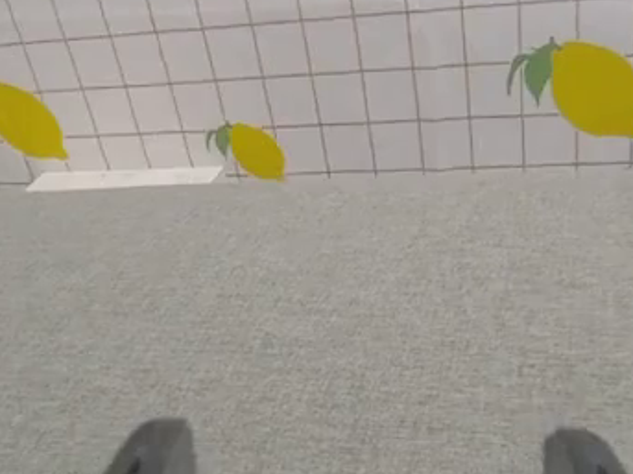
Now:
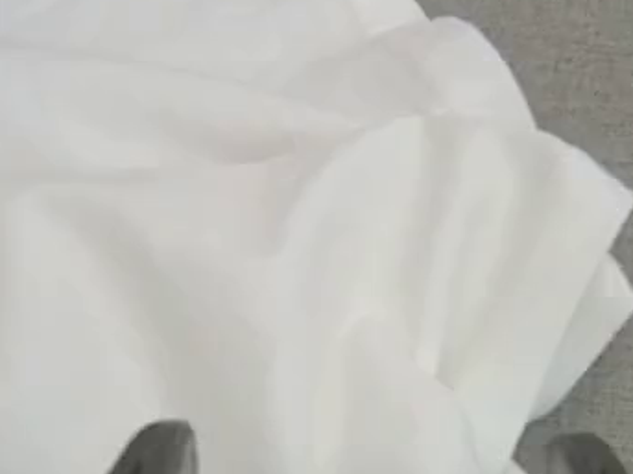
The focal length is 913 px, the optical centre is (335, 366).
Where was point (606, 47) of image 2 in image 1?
[566, 355]
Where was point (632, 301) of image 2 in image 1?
out of view
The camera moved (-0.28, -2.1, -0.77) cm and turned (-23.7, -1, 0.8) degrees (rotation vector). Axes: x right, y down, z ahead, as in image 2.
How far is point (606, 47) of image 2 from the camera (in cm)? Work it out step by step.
In image 1: (566, 355)
Lens distortion: small
With the camera's turn undone = (566, 355) rotated by (23.7, 1, -0.8) degrees = (604, -53)
Parallax in y = -53 - 47 = -100 px
Pixels from centre = -53 - 366 = -419 px
Depth = (focal length · move down - pixels from centre · move ahead) / parallax = (913 · (-2.1) - (-419) · (-0.77)) / (-100) = (-1917.3 - 322.63) / (-100) = -2239.93 / (-100) = 22.4 cm
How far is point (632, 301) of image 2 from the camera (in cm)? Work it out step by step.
In image 1: out of view, so can't triangulate
Estimated depth ≈ 18.3 cm
